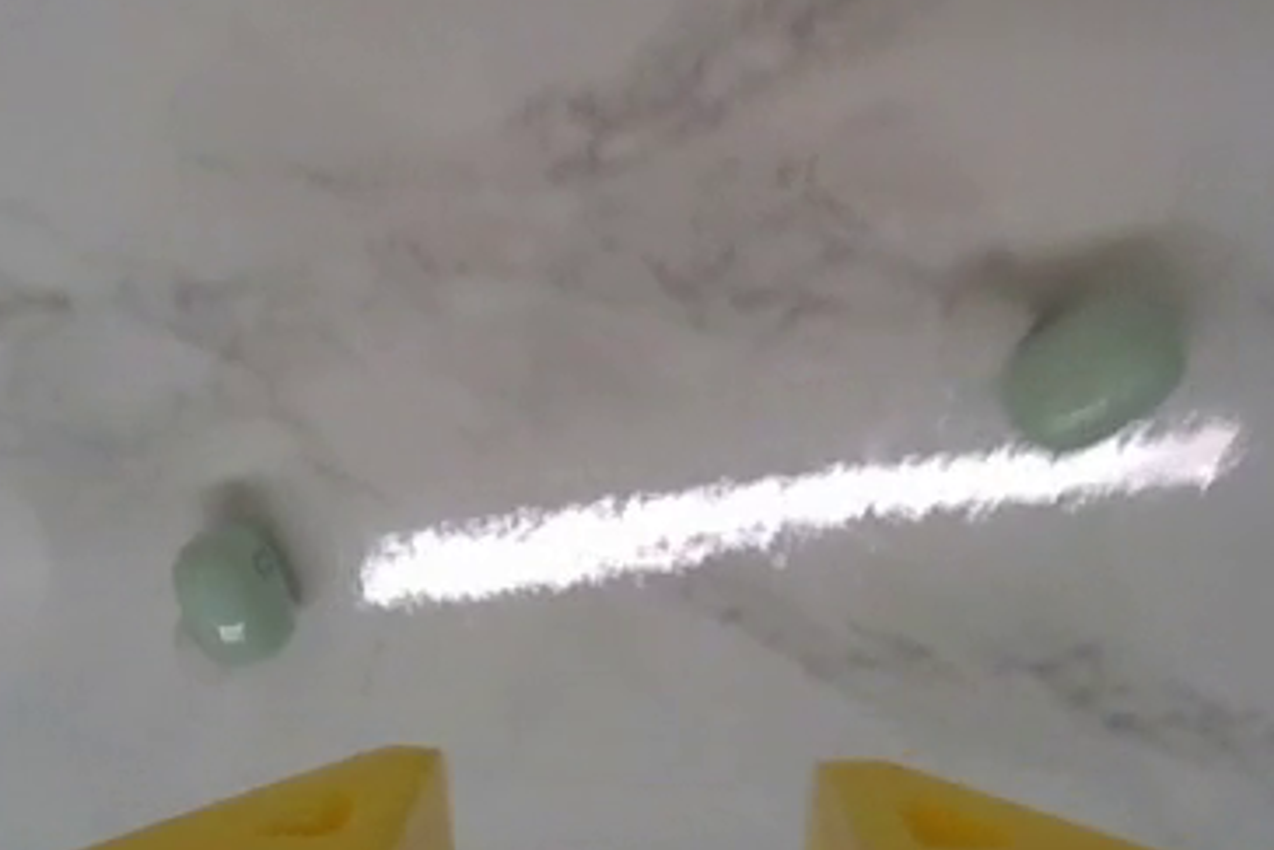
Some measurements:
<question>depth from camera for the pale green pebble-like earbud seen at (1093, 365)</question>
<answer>6.2 in</answer>
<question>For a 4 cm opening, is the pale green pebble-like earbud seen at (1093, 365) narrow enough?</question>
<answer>yes</answer>
